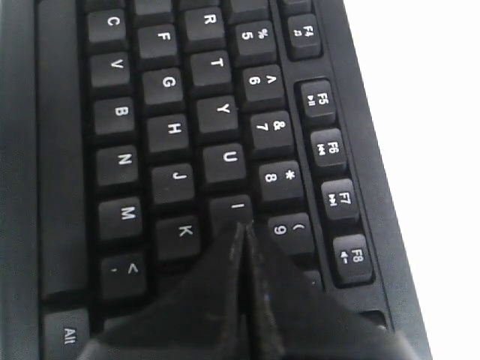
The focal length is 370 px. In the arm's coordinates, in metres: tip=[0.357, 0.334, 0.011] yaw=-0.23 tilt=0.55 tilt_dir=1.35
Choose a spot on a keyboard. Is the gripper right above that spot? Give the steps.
Keyboard: pixel (192, 116)
Going straight down, the gripper lands at: (243, 268)
Gap right in the picture ≈ -0.020 m
Gap up in the picture ≈ 0.054 m
Picture right, in the arm's axes = (cos(yaw), sin(yaw)) = (cos(-0.23), sin(-0.23)) = (0.974, -0.228)
Picture up, in the arm's axes = (-sin(yaw), cos(yaw)) = (0.228, 0.974)
Move = gap right × picture right + gap up × picture up = -0.020 × (0.974, -0.228) + 0.054 × (0.228, 0.974) = (-0.007, 0.057) m
Goal = tip + move = (0.357, 0.334) + (-0.007, 0.057) = (0.350, 0.391) m
Distance to move = √((-0.007)² + 0.057²) = 0.057 m
Lined up (within 0.02 m)? 0.057 ≥ 0.02, so no
